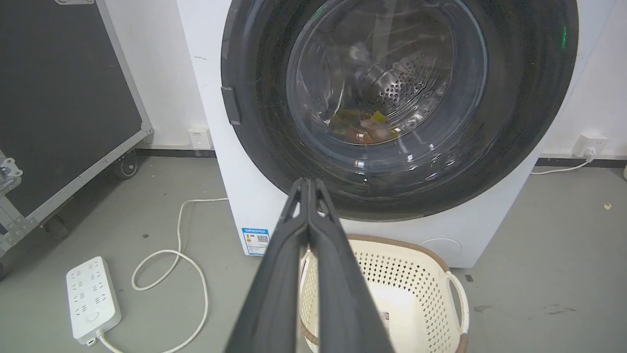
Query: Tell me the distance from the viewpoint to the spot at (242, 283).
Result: 635 millimeters
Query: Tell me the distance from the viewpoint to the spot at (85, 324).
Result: 526 millimeters
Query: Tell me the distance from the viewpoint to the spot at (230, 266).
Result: 676 millimeters
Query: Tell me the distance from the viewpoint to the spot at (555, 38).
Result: 278 millimeters
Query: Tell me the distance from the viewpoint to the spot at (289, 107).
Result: 422 millimeters
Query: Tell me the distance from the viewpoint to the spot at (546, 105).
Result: 319 millimeters
